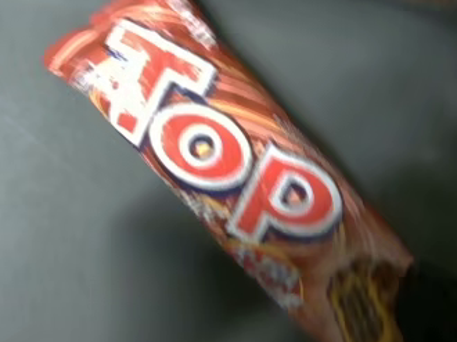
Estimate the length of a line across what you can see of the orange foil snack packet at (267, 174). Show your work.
True size ≈ 4.1 cm
Opposite edges: (210, 230), (305, 139)
Size in pixels = √((305 - 210)² + (230 - 139)²) = 132 px
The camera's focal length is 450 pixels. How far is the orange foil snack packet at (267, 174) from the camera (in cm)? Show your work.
Depth = focal length × true size / size in pixels = 450 × 4.1 / 132 = 14.0 cm
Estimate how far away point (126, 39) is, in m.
0.138
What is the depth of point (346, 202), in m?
0.142
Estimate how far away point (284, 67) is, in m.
0.153
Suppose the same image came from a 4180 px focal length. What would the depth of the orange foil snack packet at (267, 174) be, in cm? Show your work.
Depth = focal length × true size / size in pixels = 4180 × 4.1 / 132 = 129.8 cm
